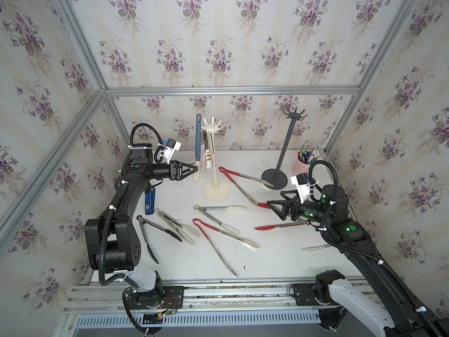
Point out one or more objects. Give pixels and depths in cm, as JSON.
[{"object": "black tipped steel tongs", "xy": [143, 220], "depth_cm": 92.7}, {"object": "pink pen cup", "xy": [304, 156], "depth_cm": 104.6}, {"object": "dark grey utensil rack stand", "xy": [275, 179], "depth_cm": 108.5}]
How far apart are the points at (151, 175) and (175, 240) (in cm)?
36.4
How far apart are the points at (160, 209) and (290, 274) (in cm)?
63.9
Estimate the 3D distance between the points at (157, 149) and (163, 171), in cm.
7.8
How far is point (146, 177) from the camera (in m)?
0.634
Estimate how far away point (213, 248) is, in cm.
85.8
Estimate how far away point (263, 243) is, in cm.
88.1
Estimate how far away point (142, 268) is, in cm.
57.6
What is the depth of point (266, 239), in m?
0.891
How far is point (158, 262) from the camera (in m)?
0.828
